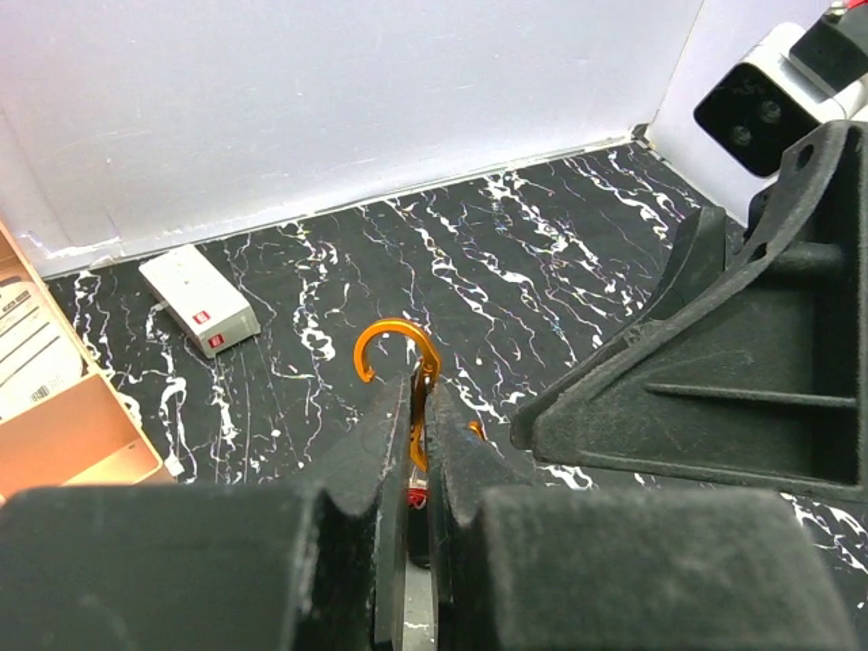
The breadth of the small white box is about 56mm.
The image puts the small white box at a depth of 469mm.
